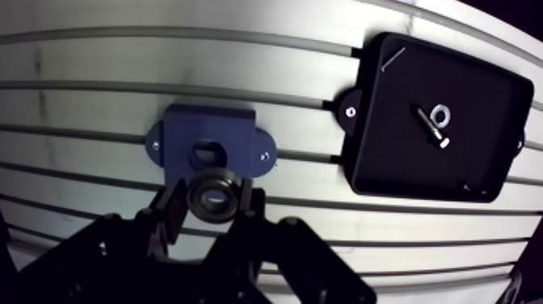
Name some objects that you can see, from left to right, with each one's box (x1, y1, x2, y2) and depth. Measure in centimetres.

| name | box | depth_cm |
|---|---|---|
| black plastic tray | [342, 33, 533, 202] | 28.1 |
| metal washer | [430, 104, 451, 129] | 25.8 |

